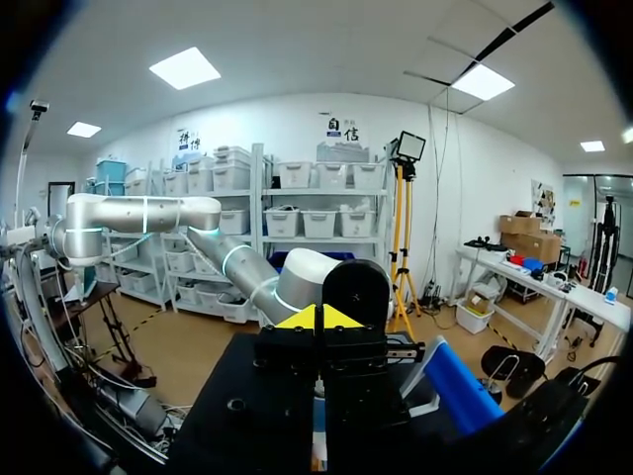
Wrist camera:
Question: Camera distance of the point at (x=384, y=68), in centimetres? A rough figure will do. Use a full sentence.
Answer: Looking through the camera, the point at (x=384, y=68) is about 155cm away.

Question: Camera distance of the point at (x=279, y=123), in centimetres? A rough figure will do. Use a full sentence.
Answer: Looking through the camera, the point at (x=279, y=123) is about 218cm away.

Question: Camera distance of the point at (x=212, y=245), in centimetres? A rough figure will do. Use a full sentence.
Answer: Looking through the camera, the point at (x=212, y=245) is about 49cm away.

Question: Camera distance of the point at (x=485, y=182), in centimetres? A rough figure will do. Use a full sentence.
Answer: Looking through the camera, the point at (x=485, y=182) is about 228cm away.

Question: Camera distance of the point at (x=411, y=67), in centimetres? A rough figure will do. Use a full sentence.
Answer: Looking through the camera, the point at (x=411, y=67) is about 144cm away.

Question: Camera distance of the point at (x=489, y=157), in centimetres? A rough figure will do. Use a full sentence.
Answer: Looking through the camera, the point at (x=489, y=157) is about 223cm away.

